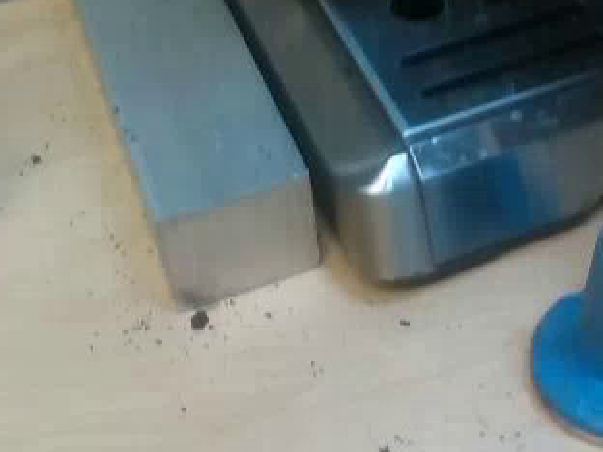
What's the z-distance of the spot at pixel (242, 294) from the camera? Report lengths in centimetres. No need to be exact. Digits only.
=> 39
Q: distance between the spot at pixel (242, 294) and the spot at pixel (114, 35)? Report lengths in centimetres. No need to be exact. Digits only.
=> 10
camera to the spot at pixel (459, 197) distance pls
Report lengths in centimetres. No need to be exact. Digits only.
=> 36
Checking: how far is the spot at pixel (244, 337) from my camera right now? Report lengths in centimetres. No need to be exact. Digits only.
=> 38
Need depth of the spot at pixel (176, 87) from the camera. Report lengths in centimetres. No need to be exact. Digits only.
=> 38
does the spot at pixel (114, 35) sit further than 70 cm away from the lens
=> No.
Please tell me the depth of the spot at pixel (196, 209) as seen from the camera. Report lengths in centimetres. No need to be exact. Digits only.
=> 35
